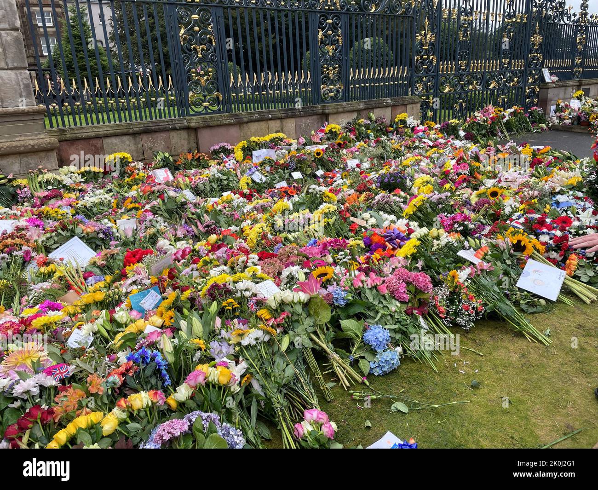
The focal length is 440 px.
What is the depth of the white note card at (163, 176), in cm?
598.0
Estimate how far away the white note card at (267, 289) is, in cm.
259.8
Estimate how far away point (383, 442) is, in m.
1.94
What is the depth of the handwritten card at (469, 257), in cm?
327.3
